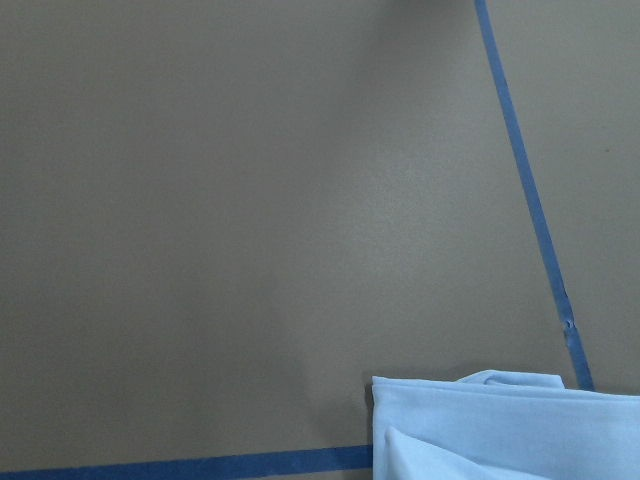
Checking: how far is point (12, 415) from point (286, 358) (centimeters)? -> 12.3
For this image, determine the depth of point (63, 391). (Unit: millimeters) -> 209
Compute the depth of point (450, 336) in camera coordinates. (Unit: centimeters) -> 25.7
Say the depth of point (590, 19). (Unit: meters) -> 0.394
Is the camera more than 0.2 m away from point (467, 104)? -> Yes.
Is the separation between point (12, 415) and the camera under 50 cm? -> Yes.
